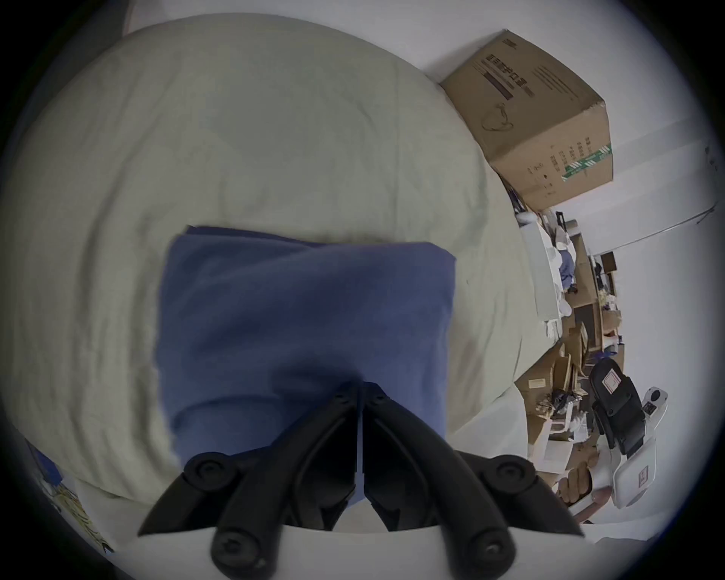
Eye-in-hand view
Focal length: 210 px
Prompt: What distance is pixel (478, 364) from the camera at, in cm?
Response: 25.2

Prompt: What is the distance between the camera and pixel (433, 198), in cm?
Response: 27.4

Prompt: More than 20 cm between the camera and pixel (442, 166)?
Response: yes

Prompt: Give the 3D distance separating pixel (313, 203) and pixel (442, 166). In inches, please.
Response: 10.9

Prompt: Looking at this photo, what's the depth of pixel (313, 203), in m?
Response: 0.175

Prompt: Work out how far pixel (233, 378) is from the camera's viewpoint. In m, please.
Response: 0.104

